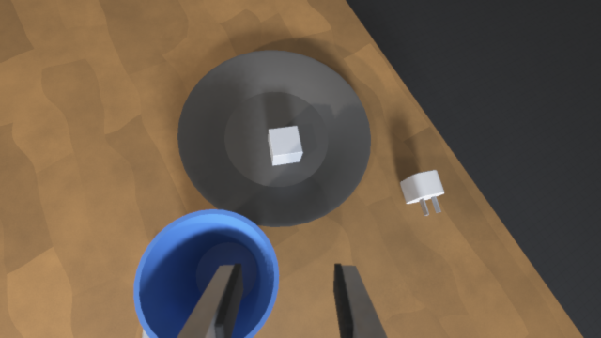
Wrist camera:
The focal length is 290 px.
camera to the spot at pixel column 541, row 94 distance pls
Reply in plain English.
Along the camera's viewing axis, the spot at pixel column 541, row 94 is 1510 mm out.
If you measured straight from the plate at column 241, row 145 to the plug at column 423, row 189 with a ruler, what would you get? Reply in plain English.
Measured in 3D, the distance from the plate at column 241, row 145 to the plug at column 423, row 189 is 182 mm.
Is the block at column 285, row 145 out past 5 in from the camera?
yes
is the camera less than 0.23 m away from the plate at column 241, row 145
no
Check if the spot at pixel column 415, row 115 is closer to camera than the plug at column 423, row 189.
no
